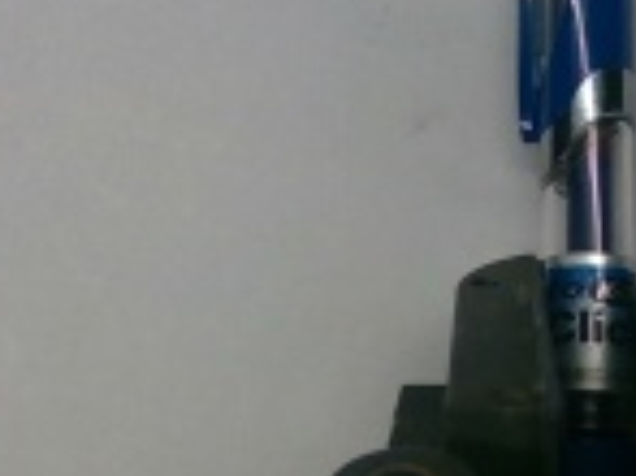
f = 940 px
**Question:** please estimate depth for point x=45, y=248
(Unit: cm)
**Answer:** The camera is 13.7 centimeters from point x=45, y=248.

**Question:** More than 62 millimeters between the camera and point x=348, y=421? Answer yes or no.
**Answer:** yes

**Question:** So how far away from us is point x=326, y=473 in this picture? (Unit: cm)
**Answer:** It's roughly 11.7 centimeters from the lens.

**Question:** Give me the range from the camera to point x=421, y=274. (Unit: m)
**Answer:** Roughly 0.118 meters.

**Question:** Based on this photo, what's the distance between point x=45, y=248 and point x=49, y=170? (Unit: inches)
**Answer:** I'd say 0.4 inches.

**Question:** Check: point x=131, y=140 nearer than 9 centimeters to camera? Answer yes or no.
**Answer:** no

